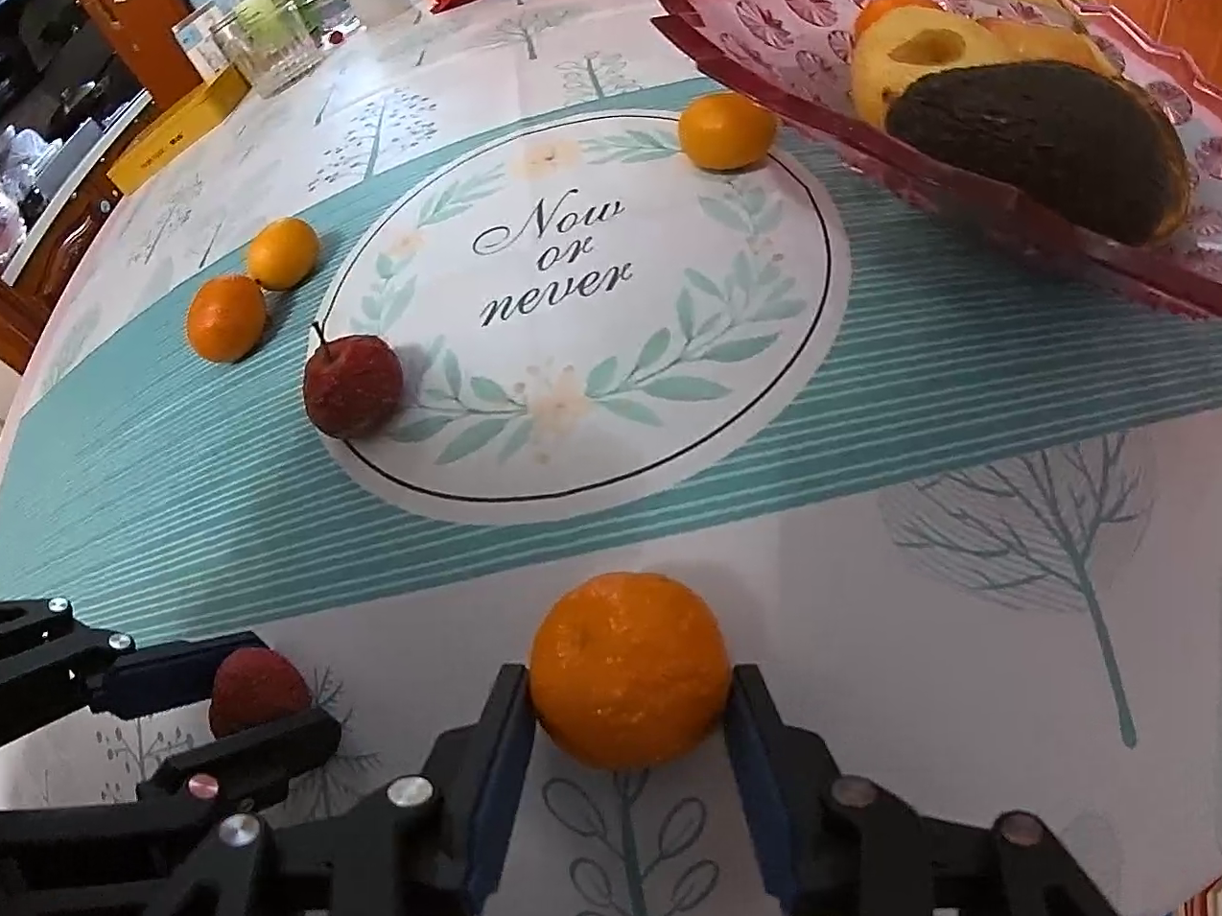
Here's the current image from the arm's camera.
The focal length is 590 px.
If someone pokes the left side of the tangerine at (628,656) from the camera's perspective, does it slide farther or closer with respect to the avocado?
closer

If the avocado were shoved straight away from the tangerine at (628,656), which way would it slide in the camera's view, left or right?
right

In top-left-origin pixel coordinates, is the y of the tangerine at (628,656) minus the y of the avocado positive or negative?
positive

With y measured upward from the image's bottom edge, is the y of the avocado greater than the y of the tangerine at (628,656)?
yes

